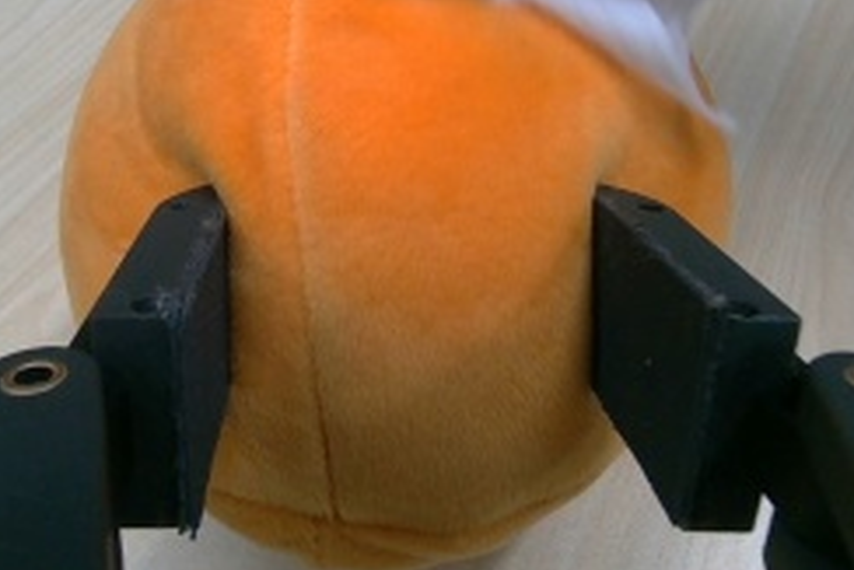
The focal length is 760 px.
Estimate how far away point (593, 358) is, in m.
0.09
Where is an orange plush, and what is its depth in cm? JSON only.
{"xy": [404, 124], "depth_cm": 8.4}
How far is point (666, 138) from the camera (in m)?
0.10
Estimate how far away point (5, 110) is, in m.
0.27
